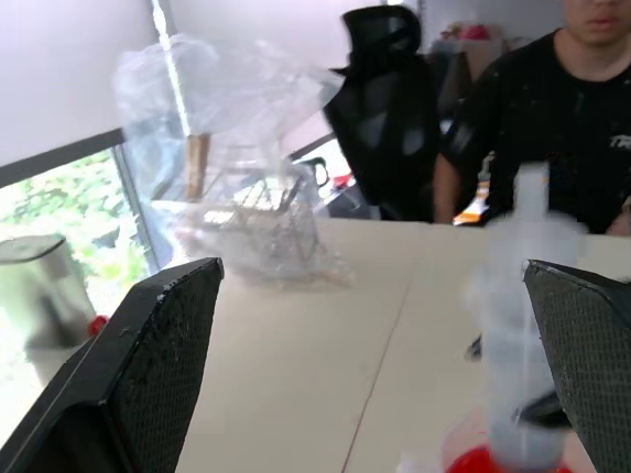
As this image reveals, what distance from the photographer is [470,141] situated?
3.080 feet

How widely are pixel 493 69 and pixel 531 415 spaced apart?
2.936 feet

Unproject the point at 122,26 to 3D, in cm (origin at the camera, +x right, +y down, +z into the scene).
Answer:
(-37.8, -41.3, 86.6)

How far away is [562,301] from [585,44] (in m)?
0.942

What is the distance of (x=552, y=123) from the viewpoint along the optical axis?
34.13 inches

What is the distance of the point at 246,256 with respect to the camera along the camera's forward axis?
1.920 ft

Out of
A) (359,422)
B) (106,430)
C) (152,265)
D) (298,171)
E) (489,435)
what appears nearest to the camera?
(106,430)

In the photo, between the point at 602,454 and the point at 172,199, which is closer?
the point at 602,454

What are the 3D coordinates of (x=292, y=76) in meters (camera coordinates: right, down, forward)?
(-0.025, -0.177, 0.484)

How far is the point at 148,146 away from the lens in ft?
1.688

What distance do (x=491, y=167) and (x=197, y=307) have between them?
99.1 centimetres

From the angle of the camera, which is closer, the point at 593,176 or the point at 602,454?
the point at 602,454

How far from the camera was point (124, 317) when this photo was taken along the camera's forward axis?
0.229 feet

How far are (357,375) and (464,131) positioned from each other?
26.81 inches

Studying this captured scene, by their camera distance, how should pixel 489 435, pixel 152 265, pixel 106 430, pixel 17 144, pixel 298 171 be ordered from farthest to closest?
pixel 152 265, pixel 17 144, pixel 298 171, pixel 489 435, pixel 106 430

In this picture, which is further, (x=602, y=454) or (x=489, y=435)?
(x=489, y=435)

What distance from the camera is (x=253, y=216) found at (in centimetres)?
52.1

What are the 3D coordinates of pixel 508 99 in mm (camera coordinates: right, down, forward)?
(401, -286, 891)

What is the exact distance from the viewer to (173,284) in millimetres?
78

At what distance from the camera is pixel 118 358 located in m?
0.062

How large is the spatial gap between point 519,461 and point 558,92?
0.857 metres

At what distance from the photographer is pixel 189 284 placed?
8.4cm

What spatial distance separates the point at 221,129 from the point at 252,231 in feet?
0.408
